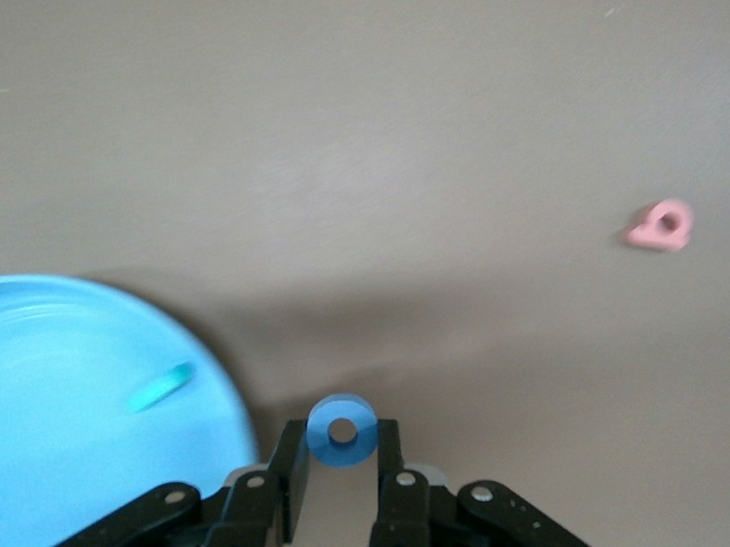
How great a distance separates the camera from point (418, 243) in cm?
23.5

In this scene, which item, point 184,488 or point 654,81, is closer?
point 184,488

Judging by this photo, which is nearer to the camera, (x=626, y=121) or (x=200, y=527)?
(x=200, y=527)

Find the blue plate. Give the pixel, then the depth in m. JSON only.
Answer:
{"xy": [69, 411], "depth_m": 0.219}

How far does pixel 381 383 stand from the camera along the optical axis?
0.238m

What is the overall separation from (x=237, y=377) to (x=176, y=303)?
1.96 inches

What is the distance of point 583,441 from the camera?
24.9 centimetres

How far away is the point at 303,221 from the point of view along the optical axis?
23.0 cm

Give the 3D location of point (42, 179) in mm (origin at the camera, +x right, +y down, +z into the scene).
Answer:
(-162, -49, 218)

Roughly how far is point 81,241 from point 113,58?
0.303 ft

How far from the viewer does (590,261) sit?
0.244 metres

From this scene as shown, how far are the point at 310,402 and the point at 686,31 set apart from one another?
0.939 ft

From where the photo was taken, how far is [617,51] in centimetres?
23.7

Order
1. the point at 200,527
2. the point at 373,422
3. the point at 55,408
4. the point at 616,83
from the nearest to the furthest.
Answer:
the point at 200,527
the point at 373,422
the point at 55,408
the point at 616,83

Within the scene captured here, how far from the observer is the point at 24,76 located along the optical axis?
215 mm

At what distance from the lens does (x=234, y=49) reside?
0.222 metres

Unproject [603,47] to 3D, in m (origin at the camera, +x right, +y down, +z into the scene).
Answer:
(0.127, -0.125, 0.237)

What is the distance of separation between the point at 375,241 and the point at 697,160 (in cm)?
18.6
